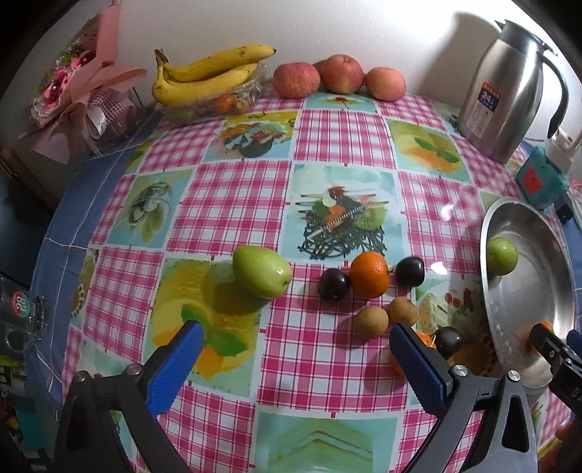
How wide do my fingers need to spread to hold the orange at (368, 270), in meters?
Close to 0.030m.

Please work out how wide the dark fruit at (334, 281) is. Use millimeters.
roughly 25mm

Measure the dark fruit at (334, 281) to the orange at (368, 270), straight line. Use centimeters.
roughly 2.7cm

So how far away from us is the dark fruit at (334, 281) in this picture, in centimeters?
16.6cm.

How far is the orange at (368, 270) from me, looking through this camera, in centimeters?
Close to 15.6cm.

